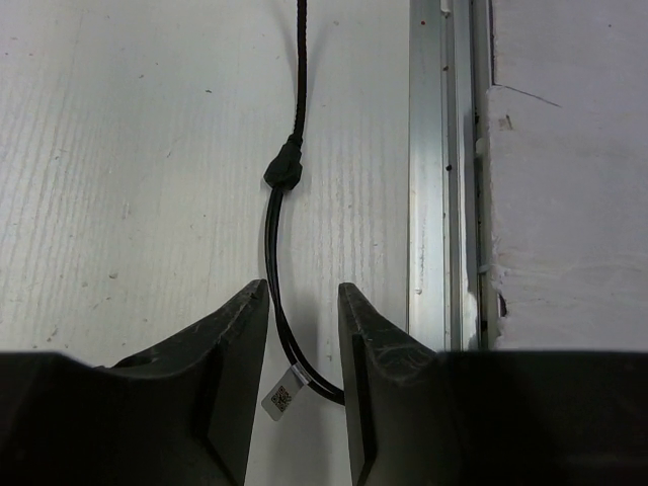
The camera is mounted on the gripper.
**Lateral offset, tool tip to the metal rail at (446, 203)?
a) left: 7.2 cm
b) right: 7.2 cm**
b) right: 7.2 cm

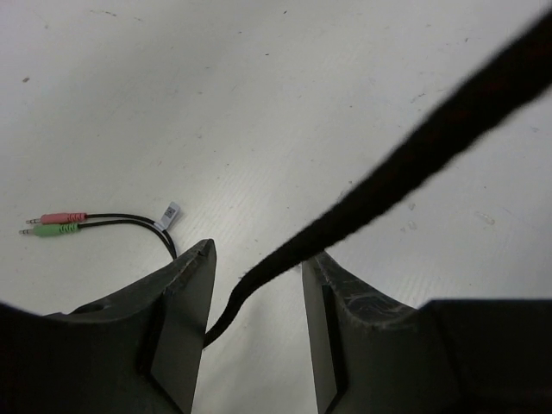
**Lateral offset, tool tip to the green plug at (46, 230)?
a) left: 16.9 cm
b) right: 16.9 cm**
a) left: 16.9 cm

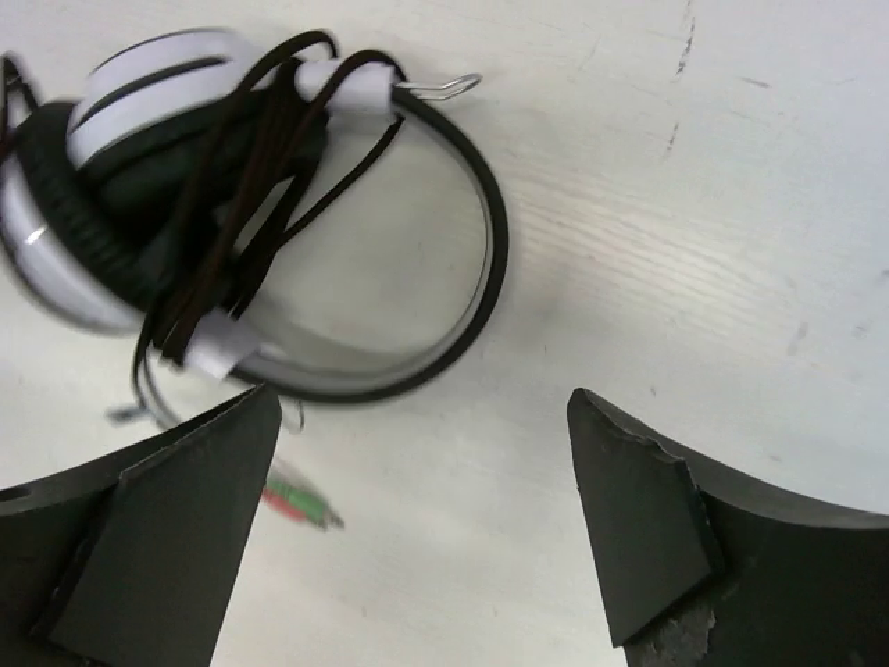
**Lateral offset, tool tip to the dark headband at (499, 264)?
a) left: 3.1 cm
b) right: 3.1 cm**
b) right: 3.1 cm

